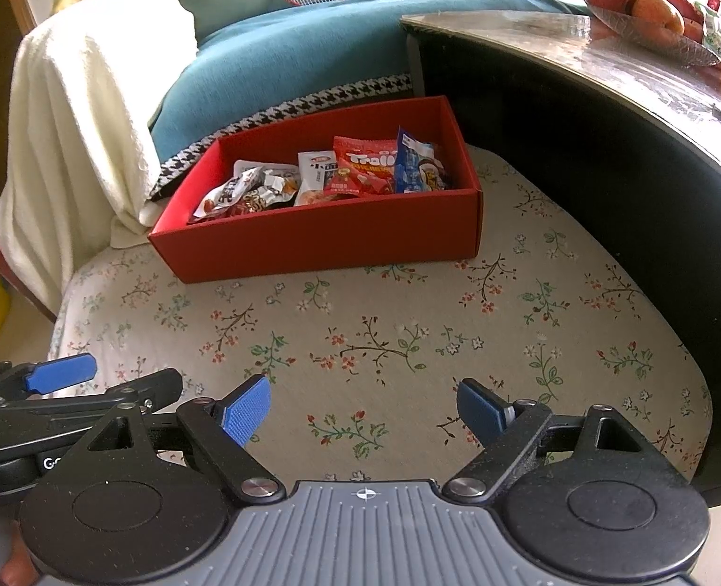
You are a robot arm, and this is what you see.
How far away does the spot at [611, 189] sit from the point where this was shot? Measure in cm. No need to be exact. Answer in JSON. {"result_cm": 22}
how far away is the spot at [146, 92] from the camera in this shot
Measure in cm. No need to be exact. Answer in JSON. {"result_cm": 33}
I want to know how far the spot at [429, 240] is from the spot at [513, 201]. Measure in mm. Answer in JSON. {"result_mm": 116}
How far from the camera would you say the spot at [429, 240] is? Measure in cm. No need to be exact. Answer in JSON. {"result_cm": 26}
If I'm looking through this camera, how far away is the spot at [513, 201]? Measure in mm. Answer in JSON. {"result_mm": 310}
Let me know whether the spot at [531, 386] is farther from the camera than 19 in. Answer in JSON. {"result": false}
